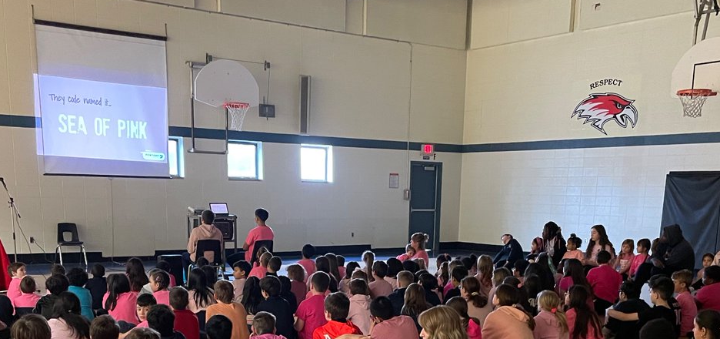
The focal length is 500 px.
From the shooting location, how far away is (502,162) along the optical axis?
11.3m

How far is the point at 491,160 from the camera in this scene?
11.6m

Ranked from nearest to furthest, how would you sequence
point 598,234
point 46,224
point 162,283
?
point 162,283
point 598,234
point 46,224

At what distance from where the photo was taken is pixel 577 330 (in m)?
4.31

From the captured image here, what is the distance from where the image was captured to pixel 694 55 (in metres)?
7.41

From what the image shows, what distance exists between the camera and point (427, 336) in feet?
7.53

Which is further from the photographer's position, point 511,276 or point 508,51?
point 508,51

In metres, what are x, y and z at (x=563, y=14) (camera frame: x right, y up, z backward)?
(4.12, 3.13, -10.23)

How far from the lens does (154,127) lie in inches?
350

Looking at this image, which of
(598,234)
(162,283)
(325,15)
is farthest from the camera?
(325,15)

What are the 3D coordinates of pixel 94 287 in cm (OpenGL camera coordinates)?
(-263, -117, -489)

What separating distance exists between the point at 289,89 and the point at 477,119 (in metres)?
4.52

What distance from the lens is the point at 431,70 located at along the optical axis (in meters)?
11.5

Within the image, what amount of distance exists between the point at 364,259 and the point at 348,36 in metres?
6.03

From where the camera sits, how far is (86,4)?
8.35 metres

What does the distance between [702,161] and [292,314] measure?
7.76 metres

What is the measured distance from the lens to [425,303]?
375 centimetres

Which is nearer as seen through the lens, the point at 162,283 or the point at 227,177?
the point at 162,283

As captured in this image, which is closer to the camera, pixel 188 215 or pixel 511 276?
pixel 511 276

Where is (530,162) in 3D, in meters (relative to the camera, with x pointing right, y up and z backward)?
(3.69, 0.14, -10.84)

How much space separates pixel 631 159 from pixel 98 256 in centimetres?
976

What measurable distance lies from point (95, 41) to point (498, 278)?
24.7 feet

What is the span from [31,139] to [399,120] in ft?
23.0
